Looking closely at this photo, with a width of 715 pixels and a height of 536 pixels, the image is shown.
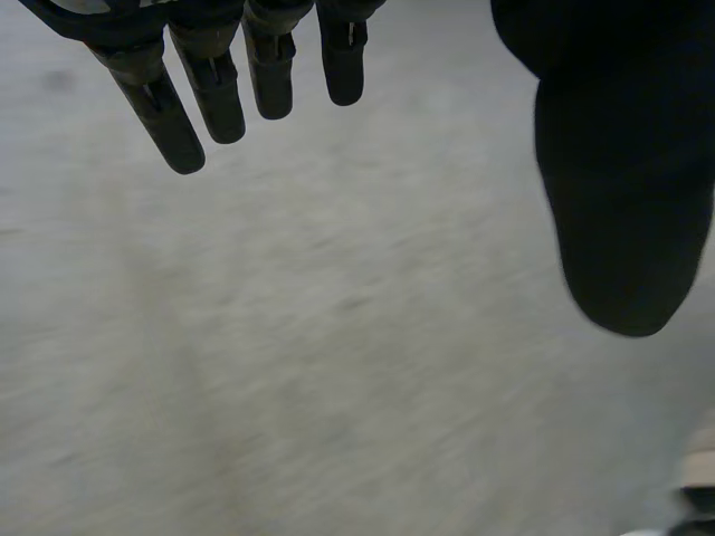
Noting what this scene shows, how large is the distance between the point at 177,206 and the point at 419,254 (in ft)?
1.482

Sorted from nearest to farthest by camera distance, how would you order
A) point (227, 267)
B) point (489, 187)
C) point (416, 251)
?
1. point (227, 267)
2. point (416, 251)
3. point (489, 187)

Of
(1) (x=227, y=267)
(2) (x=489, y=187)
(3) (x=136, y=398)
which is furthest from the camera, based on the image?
(2) (x=489, y=187)

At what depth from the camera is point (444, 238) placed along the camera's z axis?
921mm

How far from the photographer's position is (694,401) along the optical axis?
3.520 feet

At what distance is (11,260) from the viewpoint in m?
0.558

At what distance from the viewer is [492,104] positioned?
4.002 feet

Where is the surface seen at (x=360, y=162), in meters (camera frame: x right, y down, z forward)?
(0.004, -0.226, 0.905)

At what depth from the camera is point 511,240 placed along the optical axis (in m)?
1.015

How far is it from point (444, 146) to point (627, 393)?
0.702m

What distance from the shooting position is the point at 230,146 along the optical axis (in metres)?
0.778

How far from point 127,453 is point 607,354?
97.2cm

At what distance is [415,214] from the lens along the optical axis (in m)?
0.912

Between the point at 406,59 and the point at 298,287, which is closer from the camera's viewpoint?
the point at 298,287

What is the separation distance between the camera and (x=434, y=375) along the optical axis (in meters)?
0.771

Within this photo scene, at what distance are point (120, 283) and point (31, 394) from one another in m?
0.169

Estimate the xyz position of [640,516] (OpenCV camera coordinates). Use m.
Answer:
(0.551, 0.478, 0.849)

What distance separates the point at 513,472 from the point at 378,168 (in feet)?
2.083

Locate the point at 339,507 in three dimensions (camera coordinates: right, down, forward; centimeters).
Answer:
(-2.7, 33.1, 61.2)

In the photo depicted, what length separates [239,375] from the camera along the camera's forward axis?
0.626 m

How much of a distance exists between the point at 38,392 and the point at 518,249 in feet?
3.024

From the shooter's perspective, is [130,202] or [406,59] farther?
[406,59]

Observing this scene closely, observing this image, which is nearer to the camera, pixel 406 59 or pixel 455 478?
pixel 455 478
